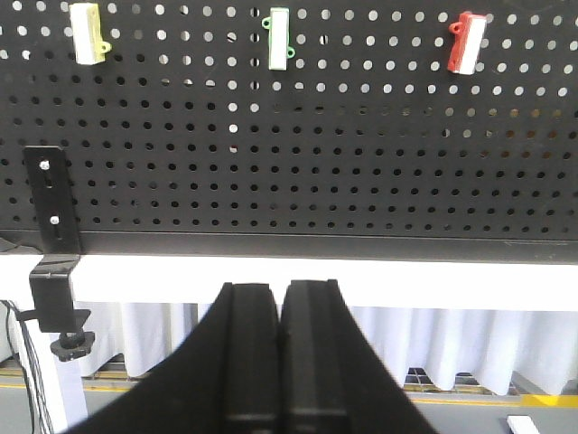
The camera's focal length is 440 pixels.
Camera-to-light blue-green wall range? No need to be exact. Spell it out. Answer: No light blue-green wall in this image
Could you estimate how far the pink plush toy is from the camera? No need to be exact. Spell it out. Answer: No pink plush toy in view
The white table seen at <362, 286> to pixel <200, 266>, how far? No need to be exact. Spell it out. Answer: Thirteen centimetres
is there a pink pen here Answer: No
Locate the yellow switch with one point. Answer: <87, 33>
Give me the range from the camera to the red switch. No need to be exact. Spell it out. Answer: Twenty-nine centimetres
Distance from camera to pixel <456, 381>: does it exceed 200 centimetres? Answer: No
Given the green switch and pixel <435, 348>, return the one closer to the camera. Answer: The green switch
